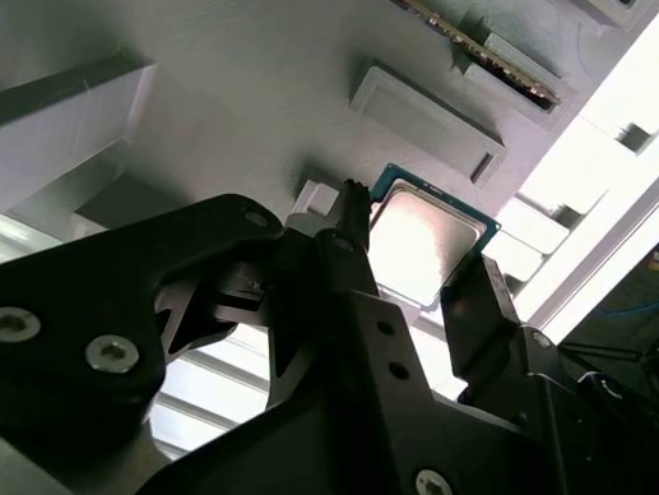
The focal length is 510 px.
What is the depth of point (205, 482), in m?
0.060
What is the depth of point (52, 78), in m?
0.142
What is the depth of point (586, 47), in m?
0.175
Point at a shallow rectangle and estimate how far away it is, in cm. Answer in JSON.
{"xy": [422, 120], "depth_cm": 18.2}
